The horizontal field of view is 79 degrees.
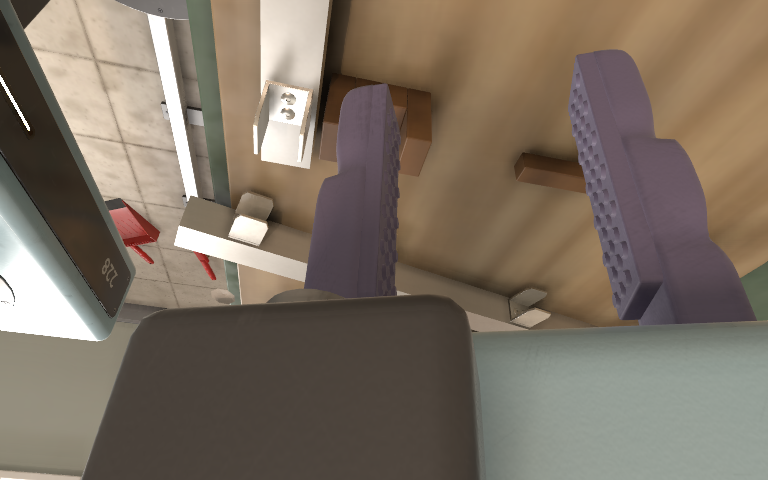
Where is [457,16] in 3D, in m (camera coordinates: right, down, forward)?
(0.031, -0.096, 0.200)

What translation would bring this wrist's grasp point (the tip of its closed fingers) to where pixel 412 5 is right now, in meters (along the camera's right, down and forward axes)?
(0.009, -0.067, 0.083)

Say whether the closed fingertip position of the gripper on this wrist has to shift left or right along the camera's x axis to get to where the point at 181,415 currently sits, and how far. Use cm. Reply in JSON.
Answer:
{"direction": "left", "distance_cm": 1.9}

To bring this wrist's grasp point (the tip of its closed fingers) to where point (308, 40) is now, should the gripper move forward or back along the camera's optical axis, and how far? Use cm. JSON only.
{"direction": "forward", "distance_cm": 7.1}

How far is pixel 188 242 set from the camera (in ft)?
1.003

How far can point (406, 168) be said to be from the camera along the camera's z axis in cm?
22.5

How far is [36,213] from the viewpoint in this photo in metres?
0.282

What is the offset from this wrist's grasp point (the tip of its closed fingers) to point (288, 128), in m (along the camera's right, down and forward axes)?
(-0.049, -0.021, 0.108)

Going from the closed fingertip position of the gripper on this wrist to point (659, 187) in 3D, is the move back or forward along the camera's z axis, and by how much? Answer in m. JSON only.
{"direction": "back", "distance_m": 0.037}

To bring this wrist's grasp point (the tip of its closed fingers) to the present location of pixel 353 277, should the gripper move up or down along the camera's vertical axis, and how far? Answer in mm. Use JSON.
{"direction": "down", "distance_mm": 39}

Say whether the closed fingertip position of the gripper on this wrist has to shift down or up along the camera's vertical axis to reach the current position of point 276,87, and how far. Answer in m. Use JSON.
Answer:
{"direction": "up", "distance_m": 0.033}

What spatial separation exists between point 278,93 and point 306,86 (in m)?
0.013

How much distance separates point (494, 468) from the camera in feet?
0.161

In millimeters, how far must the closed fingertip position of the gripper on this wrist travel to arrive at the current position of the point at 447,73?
121

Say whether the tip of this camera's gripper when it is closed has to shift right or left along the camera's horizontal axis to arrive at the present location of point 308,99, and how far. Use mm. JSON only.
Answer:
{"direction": "left", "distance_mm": 35}

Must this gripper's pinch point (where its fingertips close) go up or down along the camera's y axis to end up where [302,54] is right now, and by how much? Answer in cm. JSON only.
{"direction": "up", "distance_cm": 4.3}

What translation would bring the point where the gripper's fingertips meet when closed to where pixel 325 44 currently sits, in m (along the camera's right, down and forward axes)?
(-0.028, -0.050, 0.083)

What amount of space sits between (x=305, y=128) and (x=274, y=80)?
29mm

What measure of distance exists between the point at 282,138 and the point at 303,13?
2.59 inches

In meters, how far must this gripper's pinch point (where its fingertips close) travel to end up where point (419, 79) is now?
0.121
